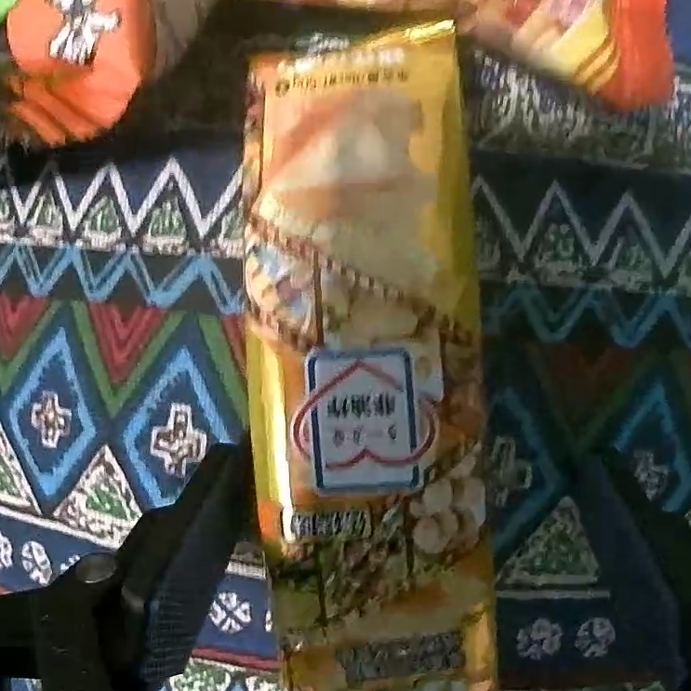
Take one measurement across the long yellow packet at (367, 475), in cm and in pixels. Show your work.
Real span ≈ 3.6 cm
Edge pixels: (255, 481), (479, 470)
Apparent span = sqrt((479 - 255)^2 + (481 - 470)^2) = 224 px
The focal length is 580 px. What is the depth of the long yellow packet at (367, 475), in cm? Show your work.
Depth = focal length * real span / apparent span = 580 * 3.6 / 224 = 9.3 cm
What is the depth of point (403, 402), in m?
0.09
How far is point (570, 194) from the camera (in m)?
0.10
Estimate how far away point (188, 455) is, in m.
0.10
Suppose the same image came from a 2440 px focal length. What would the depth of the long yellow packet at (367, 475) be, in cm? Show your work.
Depth = focal length * real span / apparent span = 2440 * 3.6 / 224 = 39.2 cm
